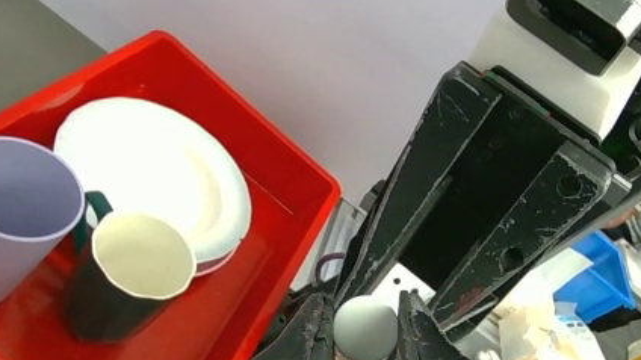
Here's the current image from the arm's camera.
Name the side of the dark cup near (136, 263) where the lilac cup near (12, 198) is, left or right.
Options: left | right
=> left
Which direction, right or left in the image, do you nudge the dark cup near (136, 263) to move it farther from the lilac cup near (12, 198)?
Options: right | left
=> right
With y measured upward from the image's bottom edge, is the y of the dark cup near (136, 263) less than the y of the lilac cup near (12, 198)?
Options: yes | no
=> yes
